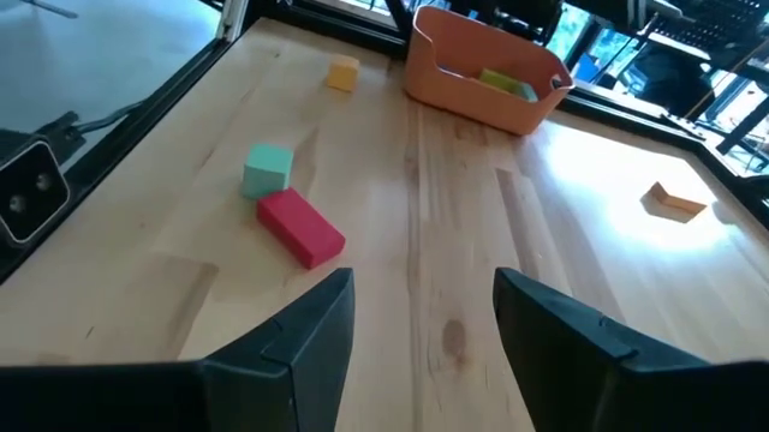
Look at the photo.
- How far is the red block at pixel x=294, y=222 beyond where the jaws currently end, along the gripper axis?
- approx. 152 mm
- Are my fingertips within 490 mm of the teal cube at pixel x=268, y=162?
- yep
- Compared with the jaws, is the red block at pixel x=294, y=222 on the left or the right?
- left
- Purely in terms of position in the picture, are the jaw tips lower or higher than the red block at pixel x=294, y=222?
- lower
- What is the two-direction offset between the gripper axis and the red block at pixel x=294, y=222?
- 77 mm left / 42 mm down
